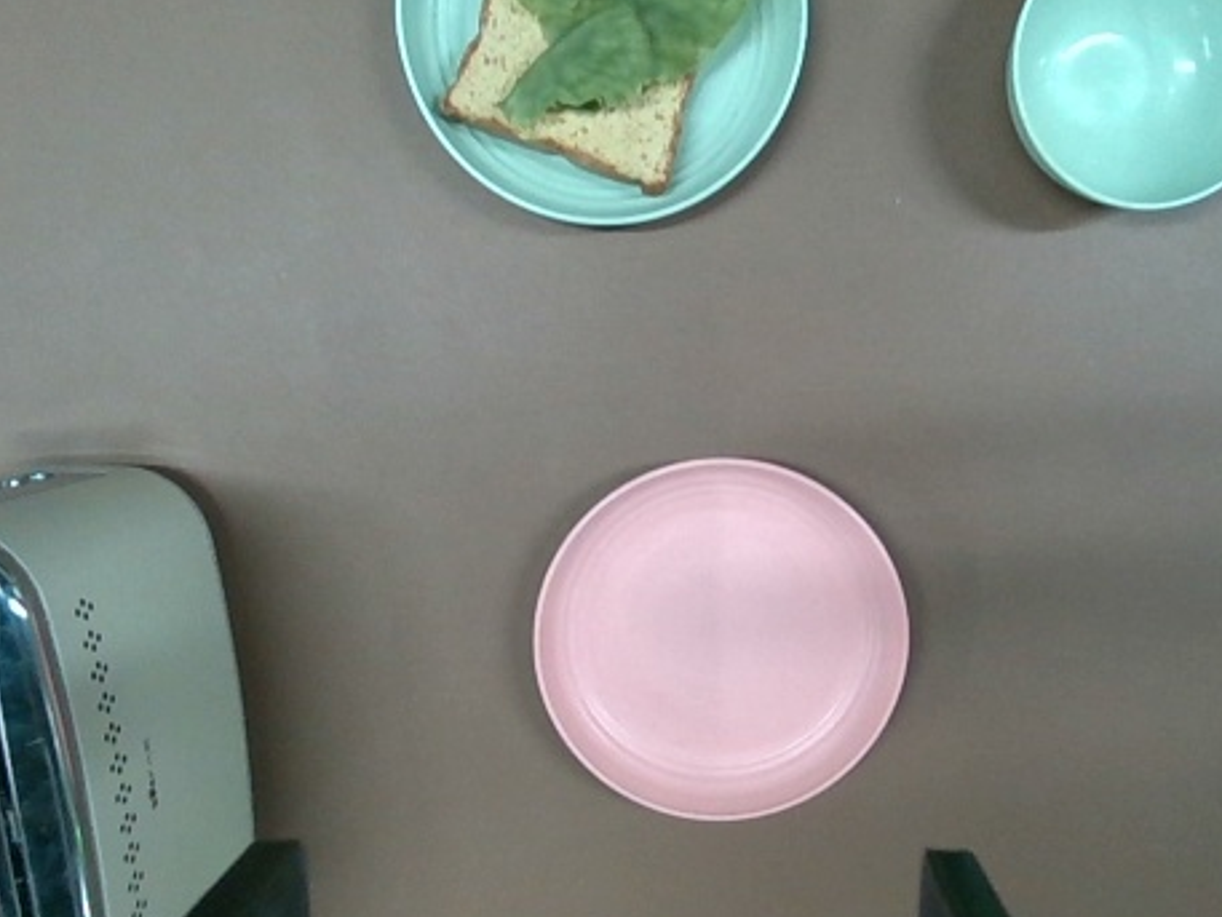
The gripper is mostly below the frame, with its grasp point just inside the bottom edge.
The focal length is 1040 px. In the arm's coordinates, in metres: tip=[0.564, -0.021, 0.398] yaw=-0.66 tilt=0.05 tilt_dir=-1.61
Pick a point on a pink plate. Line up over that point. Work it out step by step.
Pink plate: at (723, 629)
Where the gripper would land: (644, 537)
Offset right in the picture ~ 0.042 m
Offset up in the picture ~ -0.052 m
Picture right, in the arm's axes = (cos(yaw), sin(yaw)) = (cos(-0.66), sin(-0.66)) = (0.790, -0.613)
Picture up, in the arm's axes = (-sin(yaw), cos(yaw)) = (0.613, 0.790)
Move = offset right * picture right + offset up * picture up = 0.042 * (0.790, -0.613) + (-0.052) * (0.613, 0.790) = (0.001, -0.067) m
Target = tip + move = (0.564, -0.021) + (0.001, -0.067) = (0.565, -0.088) m
Distance to move = sqrt(0.001**2 + (-0.067)**2) = 0.067 m
Lined up to begin with (within 0.02 m)? 0.067 >= 0.02, so no
